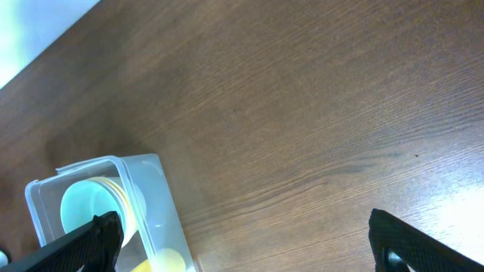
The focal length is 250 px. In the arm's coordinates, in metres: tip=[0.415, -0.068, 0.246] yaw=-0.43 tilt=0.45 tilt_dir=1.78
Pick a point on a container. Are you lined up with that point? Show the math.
Container: at (159, 237)
Where the gripper would land: (292, 148)
Gap right in the picture ≈ -0.172 m
Gap up in the picture ≈ -0.122 m
Picture right, in the arm's axes = (cos(yaw), sin(yaw)) = (cos(-0.43), sin(-0.43)) = (0.909, -0.417)
Picture up, in the arm's axes = (-sin(yaw), cos(yaw)) = (0.417, 0.909)
Move = gap right · picture right + gap up · picture up = -0.172 · (0.909, -0.417) + (-0.122) · (0.417, 0.909) = (-0.207, -0.039) m
New position = tip + move = (0.415, -0.068) + (-0.207, -0.039) = (0.208, -0.107) m
Length of the move = √((-0.207)² + (-0.039)²) = 0.211 m
Lined up (within 0.02 m)? 0.211 ≥ 0.02, so no
